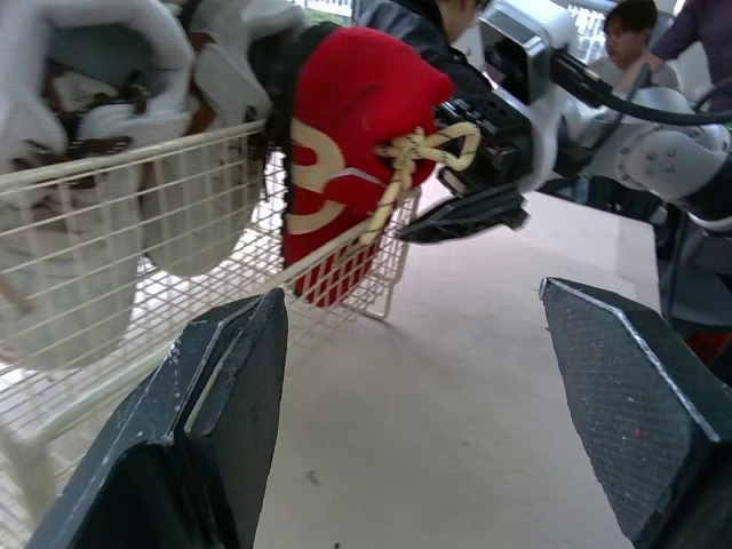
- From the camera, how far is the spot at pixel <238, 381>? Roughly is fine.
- approx. 7 centimeters
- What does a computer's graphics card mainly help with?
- Drawing images on the screen
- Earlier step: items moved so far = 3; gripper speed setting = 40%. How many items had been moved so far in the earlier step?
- 3 items
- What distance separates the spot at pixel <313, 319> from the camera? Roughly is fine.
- approx. 33 centimeters
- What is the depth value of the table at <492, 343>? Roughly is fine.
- approx. 35 centimeters
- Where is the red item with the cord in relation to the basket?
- It is at the end of the wire basket, partly inside it.
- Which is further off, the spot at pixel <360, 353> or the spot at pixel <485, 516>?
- the spot at pixel <360, 353>
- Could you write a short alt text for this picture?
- A robot gripper's view of another robotic arm reaching toward a red item at a wire basket on a pale tabletop.
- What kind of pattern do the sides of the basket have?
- The sides are an open grid of thin, cream-coloured wires.
